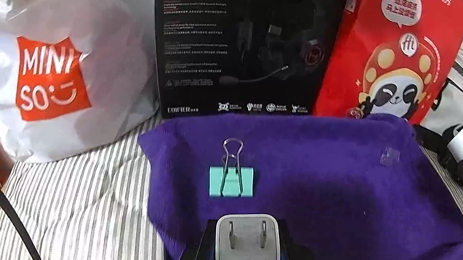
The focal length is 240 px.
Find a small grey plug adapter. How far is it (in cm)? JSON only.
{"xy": [246, 240], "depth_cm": 9.4}
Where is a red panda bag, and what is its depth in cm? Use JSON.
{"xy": [404, 22], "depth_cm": 20.8}
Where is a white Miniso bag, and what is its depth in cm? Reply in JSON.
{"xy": [66, 75], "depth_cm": 14.1}
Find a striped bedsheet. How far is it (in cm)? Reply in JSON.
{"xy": [81, 207], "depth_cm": 19.6}
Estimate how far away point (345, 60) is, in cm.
24.8
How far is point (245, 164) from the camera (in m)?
0.251
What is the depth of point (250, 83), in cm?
27.3
